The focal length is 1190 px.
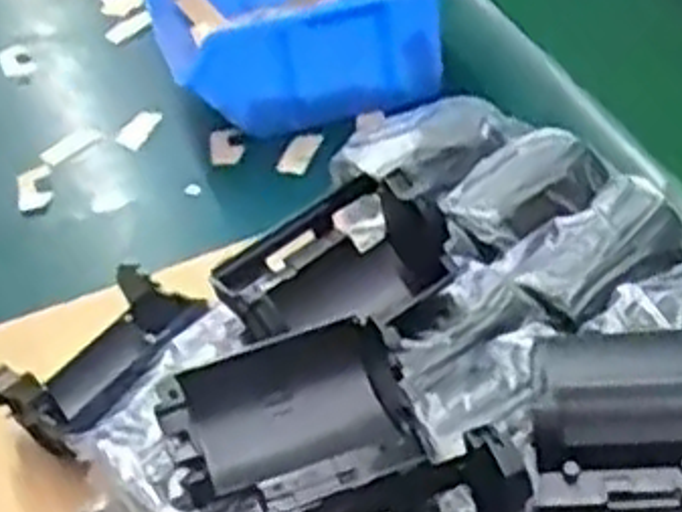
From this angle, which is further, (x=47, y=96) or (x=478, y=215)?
(x=47, y=96)

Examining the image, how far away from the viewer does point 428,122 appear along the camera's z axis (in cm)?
48.3

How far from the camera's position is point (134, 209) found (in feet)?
1.871

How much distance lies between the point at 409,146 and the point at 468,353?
0.113 m

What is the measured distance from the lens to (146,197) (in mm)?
573

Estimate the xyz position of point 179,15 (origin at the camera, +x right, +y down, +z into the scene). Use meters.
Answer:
(-0.086, -0.128, 0.656)

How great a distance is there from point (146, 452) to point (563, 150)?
0.660 ft

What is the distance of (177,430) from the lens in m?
0.327

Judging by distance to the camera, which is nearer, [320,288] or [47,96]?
[320,288]

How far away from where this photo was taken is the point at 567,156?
1.508ft

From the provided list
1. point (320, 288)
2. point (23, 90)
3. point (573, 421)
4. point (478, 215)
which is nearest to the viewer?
point (573, 421)

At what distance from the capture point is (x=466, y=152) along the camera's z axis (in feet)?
1.551

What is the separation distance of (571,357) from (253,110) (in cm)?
27.2

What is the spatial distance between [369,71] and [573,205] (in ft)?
0.526

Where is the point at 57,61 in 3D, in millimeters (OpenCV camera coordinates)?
(-152, -104, 664)

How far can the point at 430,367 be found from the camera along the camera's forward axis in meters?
0.386

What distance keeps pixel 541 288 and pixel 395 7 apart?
0.614 ft

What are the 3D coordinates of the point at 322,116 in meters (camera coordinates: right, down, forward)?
(-0.008, -0.066, 0.576)

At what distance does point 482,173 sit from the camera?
18.25 inches

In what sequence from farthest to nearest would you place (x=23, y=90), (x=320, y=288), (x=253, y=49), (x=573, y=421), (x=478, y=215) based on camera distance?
(x=23, y=90) → (x=253, y=49) → (x=478, y=215) → (x=320, y=288) → (x=573, y=421)

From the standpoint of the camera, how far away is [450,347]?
391 millimetres

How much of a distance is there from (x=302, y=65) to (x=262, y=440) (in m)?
0.246
